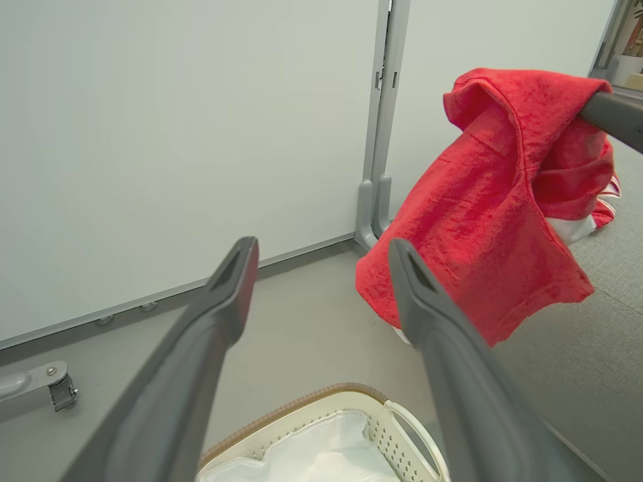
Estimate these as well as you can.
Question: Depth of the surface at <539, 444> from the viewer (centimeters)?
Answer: Around 6.0 centimeters.

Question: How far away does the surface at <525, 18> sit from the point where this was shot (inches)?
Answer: Around 36.0 inches.

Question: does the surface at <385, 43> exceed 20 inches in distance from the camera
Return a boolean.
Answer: True

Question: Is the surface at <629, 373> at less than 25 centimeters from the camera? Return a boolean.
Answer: False

